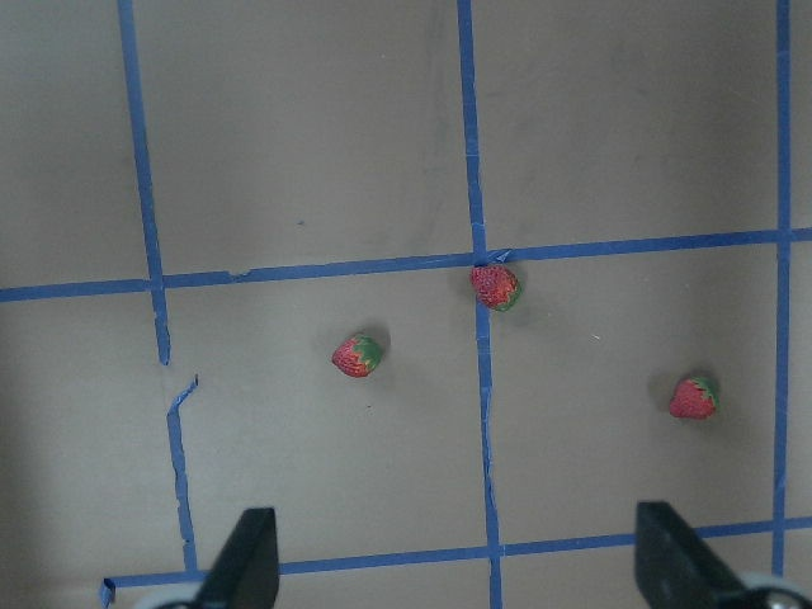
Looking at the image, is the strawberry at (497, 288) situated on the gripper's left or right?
Right.
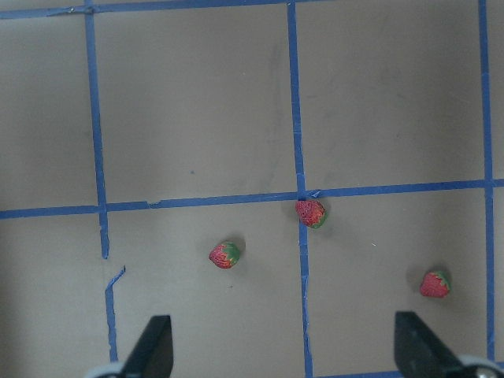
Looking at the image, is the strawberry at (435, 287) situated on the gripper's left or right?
Right.
